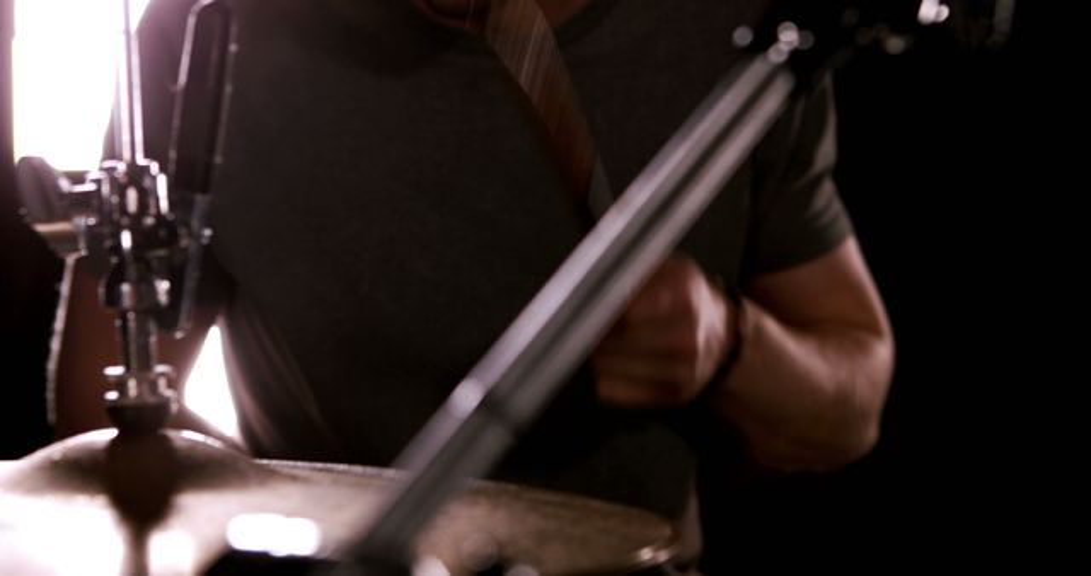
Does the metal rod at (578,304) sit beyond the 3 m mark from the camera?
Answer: Nope
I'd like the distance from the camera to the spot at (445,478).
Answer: Roughly 1.55 m.
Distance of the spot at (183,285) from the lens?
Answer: The spot at (183,285) sits about 2.09 m away.
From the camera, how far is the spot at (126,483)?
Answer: Around 2.10 m.
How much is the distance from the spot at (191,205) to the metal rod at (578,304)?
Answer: Approximately 0.60 m.
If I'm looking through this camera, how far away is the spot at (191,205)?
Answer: Its depth is about 2.07 m.
